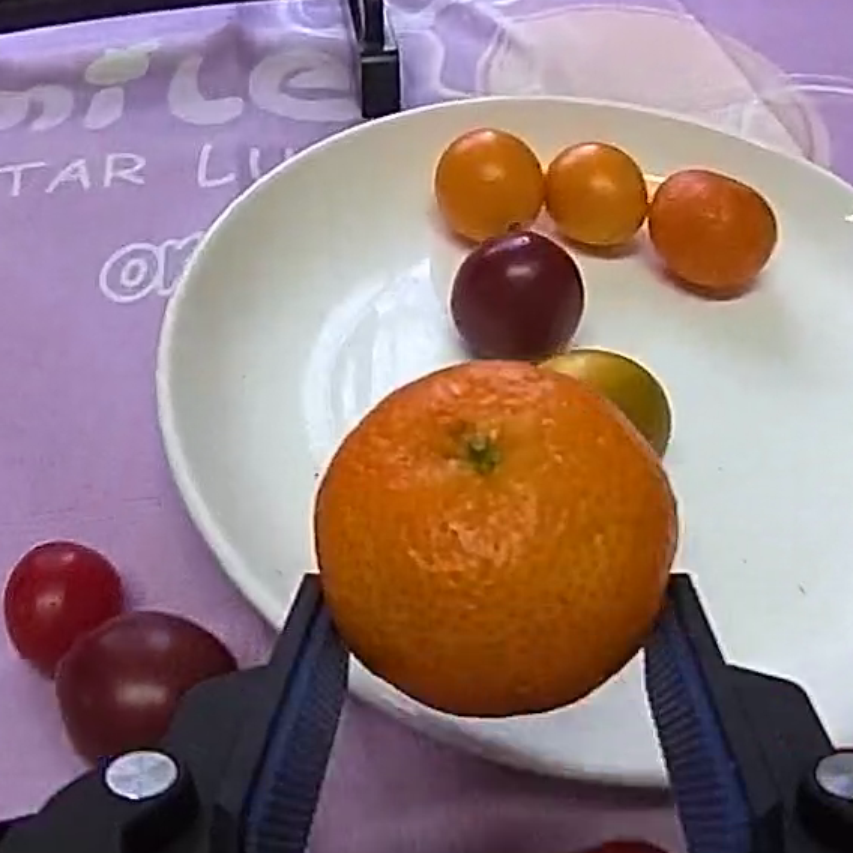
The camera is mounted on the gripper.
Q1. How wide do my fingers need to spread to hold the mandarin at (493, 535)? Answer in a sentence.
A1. The true width of the mandarin at (493, 535) is 0.044 metres.

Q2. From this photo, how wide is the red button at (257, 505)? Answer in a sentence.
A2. I can't spot any red button.

